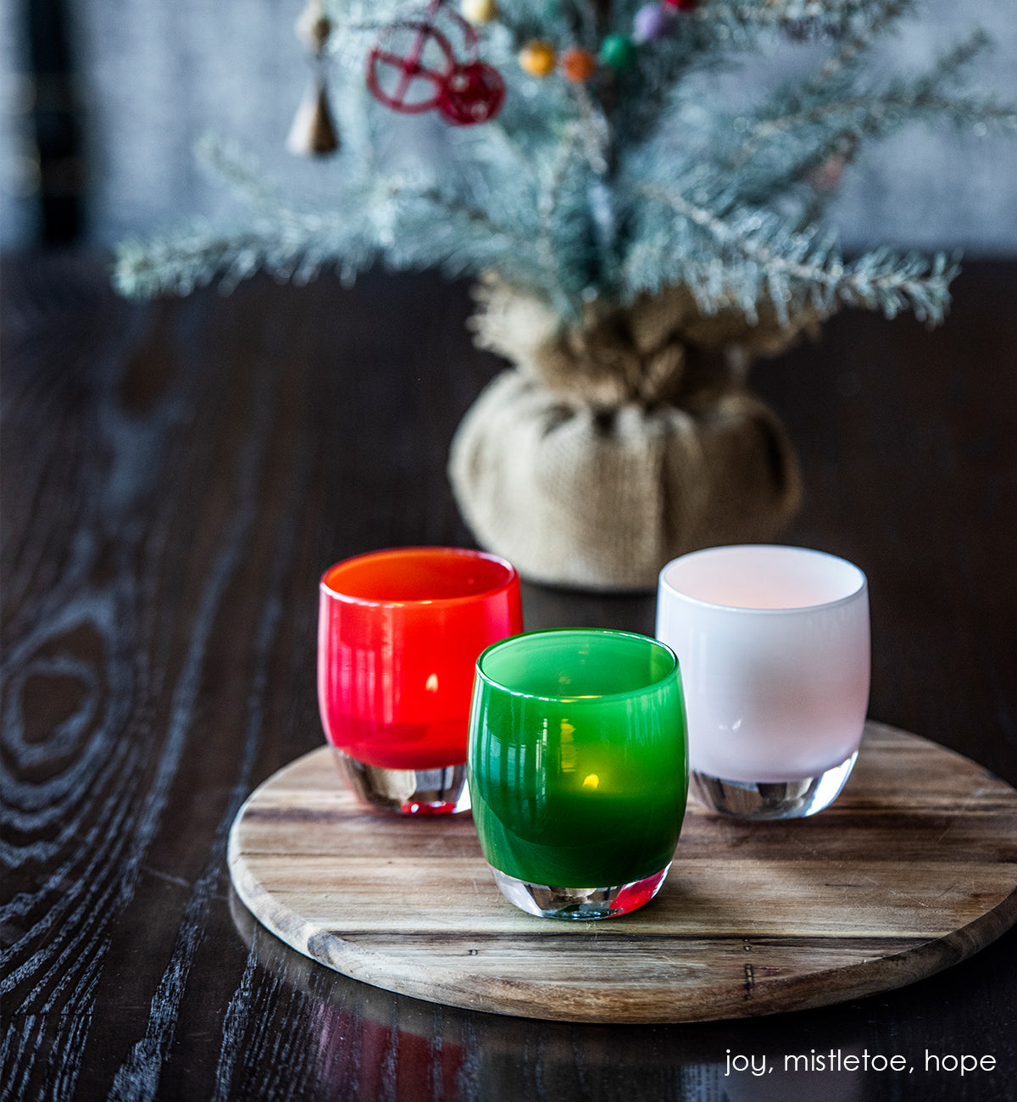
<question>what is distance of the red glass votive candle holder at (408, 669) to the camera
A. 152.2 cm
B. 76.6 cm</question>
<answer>B</answer>
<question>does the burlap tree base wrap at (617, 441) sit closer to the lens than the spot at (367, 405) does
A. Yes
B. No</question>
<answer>A</answer>
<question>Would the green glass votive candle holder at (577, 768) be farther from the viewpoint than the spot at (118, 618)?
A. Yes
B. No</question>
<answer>B</answer>
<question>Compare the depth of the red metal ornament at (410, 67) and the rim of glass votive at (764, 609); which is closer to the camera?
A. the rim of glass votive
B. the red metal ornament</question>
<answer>A</answer>
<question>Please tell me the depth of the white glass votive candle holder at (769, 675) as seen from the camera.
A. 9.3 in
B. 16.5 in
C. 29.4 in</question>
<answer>C</answer>
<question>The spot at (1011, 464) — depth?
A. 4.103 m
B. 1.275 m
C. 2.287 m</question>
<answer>B</answer>
